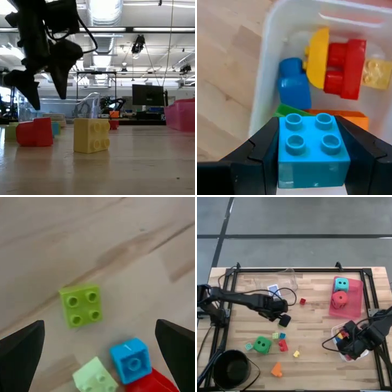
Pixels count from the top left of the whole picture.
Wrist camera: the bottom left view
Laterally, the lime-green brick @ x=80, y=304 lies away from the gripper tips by 1.4 centimetres to the left.
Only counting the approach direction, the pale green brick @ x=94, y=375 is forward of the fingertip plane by 3.3 centimetres.
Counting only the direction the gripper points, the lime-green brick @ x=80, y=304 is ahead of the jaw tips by 3.6 centimetres.
